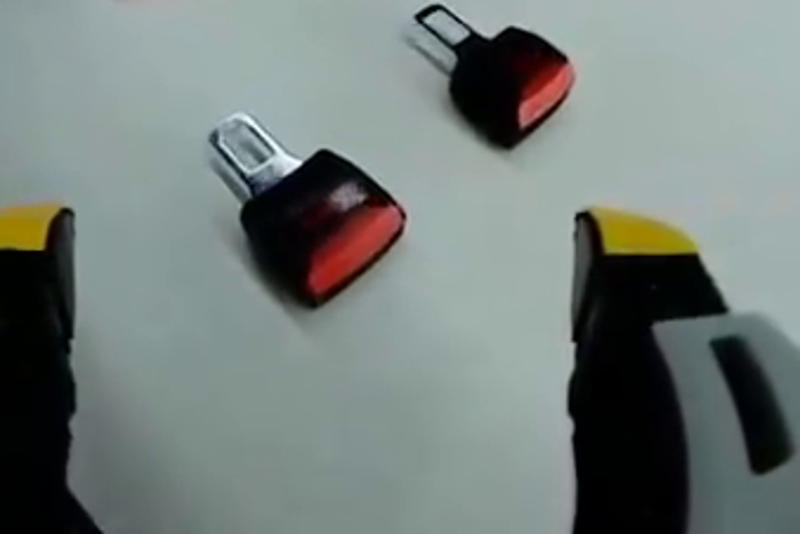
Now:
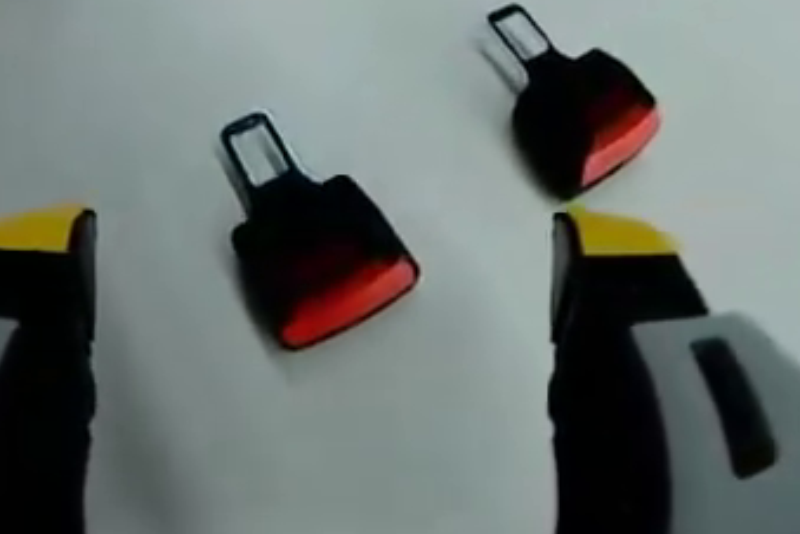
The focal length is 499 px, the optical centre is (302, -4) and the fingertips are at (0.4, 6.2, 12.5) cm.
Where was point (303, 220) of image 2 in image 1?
[300, 187]
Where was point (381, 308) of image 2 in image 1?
[381, 253]
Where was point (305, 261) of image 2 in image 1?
[310, 217]
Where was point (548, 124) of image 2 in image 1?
[481, 87]
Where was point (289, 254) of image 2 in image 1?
[294, 222]
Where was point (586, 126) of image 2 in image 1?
[513, 85]
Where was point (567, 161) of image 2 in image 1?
[502, 115]
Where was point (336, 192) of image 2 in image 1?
[320, 164]
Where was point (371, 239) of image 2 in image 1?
[362, 197]
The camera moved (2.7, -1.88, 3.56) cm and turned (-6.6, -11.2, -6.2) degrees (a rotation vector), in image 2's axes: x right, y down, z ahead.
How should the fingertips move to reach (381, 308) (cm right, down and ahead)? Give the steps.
Same point in image 1: (381, 253)
Lens distortion: too large to triangulate
Depth by eye ≈ 13.7 cm
Right of the camera ≈ 2.5 cm
Down from the camera ≈ 10.1 cm
Offset = (right, down, depth) − fingertips = (2.5, 10.1, 13.7) − (0.4, 6.2, 12.5) = (2.1, 3.9, 1.2) cm
Between the fingers? no
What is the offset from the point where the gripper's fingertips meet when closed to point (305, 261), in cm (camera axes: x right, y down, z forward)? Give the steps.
Same point in image 1: (310, 217)
Lens distortion: too large to triangulate
Depth by eye ≈ 13.3 cm
Right of the camera ≈ 0.1 cm
Down from the camera ≈ 7.8 cm
Offset = (right, down, depth) − fingertips = (0.1, 7.8, 13.3) − (0.4, 6.2, 12.5) = (-0.3, 1.6, 0.8) cm
Between the fingers? maybe
